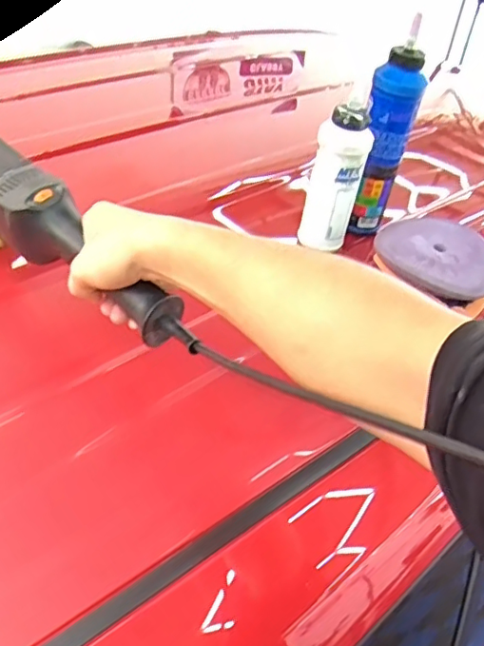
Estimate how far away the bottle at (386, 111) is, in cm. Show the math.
Opposite edges: (421, 14), (349, 233)
Physical size ≈ 28.2 cm
Apparent size = √((421 - 349)² + (233 - 14)²) = 231 px
Focal length ≈ 560 px
Depth = focal length × physical size / apparent size = 560 × 28.2 / 231 = 68.4 cm
